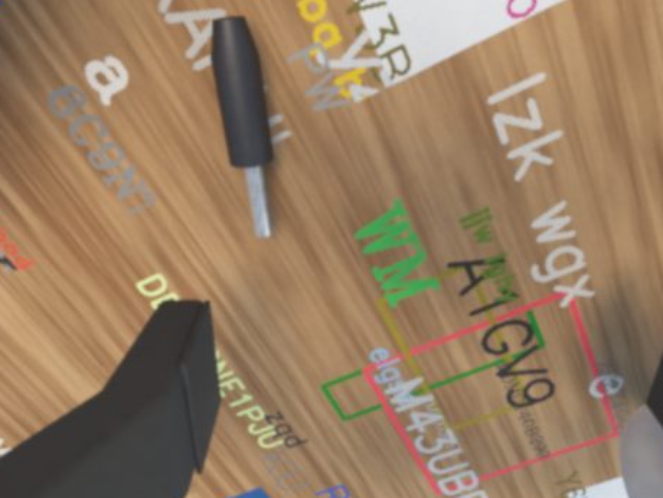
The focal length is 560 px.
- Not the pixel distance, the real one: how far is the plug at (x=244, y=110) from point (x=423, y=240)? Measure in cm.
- 5.3 centimetres
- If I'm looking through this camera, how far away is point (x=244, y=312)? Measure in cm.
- 14.4 centimetres
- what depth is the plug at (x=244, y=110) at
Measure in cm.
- 11.0 centimetres
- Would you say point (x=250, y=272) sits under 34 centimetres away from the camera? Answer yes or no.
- Yes
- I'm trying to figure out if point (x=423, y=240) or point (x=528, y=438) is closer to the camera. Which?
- Point (x=423, y=240)
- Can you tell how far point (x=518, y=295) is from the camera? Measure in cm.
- 14.2 centimetres
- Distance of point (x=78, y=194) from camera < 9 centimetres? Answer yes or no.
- No
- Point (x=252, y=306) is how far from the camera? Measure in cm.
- 14.3 centimetres
